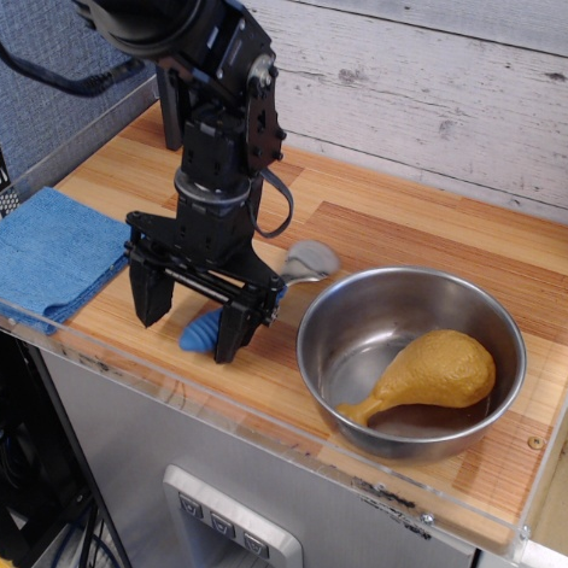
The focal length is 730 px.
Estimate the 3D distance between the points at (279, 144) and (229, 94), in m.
0.065
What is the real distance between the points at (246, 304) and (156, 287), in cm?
6.8
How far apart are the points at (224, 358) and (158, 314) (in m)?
0.060
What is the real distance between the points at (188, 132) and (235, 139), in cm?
2.5
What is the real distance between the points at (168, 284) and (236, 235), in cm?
6.7
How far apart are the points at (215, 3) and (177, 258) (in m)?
0.171
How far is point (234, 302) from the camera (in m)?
0.404
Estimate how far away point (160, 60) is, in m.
0.308
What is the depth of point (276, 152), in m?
0.391
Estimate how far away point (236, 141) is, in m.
0.362
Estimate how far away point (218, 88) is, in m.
0.318
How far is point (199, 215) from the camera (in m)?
0.388
